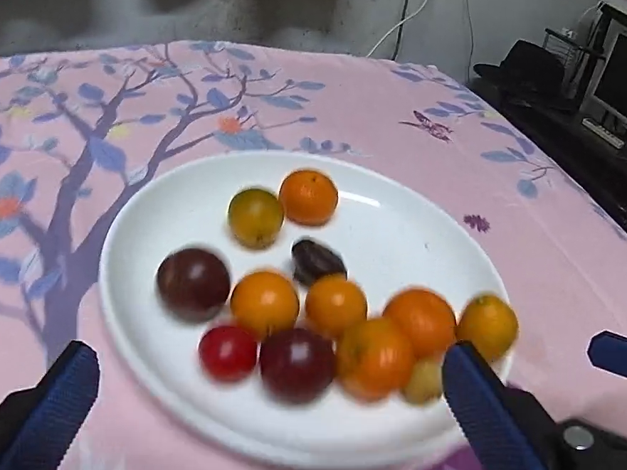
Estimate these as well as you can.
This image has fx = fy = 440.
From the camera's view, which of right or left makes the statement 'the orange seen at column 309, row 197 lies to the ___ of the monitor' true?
Left.
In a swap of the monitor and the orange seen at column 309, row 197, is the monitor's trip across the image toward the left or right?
Left.
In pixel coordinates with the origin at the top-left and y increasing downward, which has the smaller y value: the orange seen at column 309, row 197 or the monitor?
The monitor.
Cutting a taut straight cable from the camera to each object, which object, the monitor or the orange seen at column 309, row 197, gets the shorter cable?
The orange.
